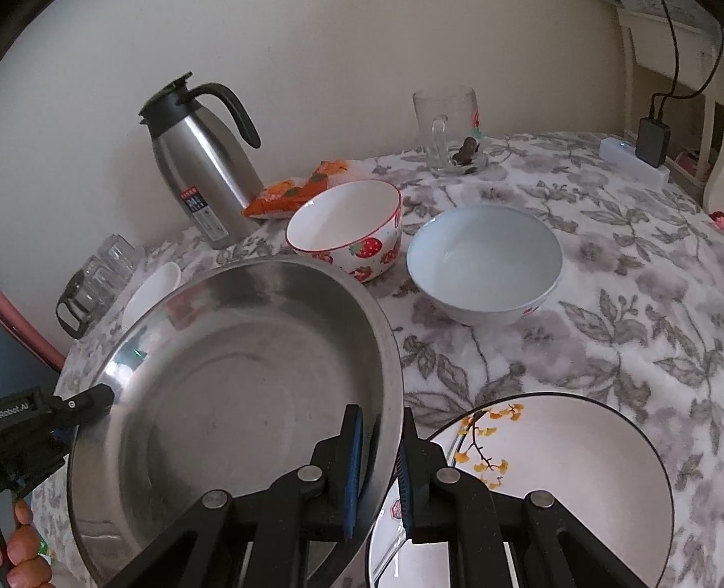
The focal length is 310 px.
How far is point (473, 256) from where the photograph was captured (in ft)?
0.795

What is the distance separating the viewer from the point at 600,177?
30.3 cm

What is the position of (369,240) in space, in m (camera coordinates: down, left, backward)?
(-0.043, -0.006, -0.245)

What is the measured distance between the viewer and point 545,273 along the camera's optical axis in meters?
0.194

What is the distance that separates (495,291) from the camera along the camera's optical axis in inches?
8.94

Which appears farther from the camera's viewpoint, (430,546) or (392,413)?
(430,546)

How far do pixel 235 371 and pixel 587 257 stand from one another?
0.305 m

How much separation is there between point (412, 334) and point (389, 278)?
7.0 centimetres

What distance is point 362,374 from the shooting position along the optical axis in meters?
0.143

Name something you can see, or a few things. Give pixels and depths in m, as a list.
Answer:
- steel basin (238, 397): 0.166 m
- ginkgo plate (569, 482): 0.129 m

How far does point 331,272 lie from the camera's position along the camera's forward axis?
0.558ft

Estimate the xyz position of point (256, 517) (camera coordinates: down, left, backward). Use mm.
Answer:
(55, 28, -59)

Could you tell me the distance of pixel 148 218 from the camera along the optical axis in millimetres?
582

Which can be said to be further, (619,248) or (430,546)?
(619,248)

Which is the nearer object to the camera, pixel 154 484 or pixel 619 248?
pixel 154 484

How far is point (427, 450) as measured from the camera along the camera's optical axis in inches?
3.33

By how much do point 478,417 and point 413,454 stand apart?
94 mm
